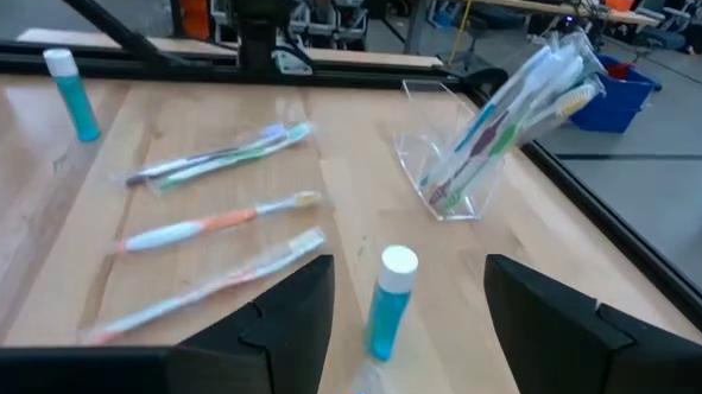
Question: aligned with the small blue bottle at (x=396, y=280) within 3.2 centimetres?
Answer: no

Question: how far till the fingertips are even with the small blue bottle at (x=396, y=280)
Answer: 10.3 centimetres

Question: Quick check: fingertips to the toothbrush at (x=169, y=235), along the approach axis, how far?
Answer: 19.9 centimetres

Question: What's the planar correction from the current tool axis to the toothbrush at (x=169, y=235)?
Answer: left: 18.4 centimetres / down: 8.4 centimetres

